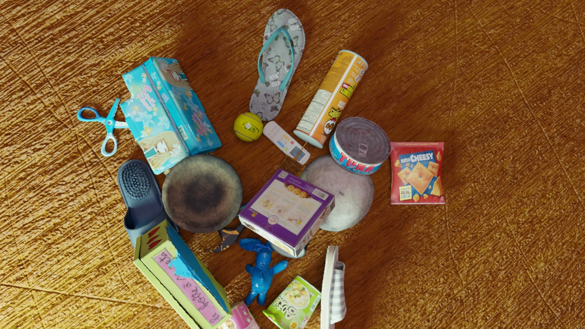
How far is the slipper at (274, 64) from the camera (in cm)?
95.8
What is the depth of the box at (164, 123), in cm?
89.7
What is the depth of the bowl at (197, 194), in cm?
87.6
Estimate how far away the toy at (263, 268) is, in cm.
91.7
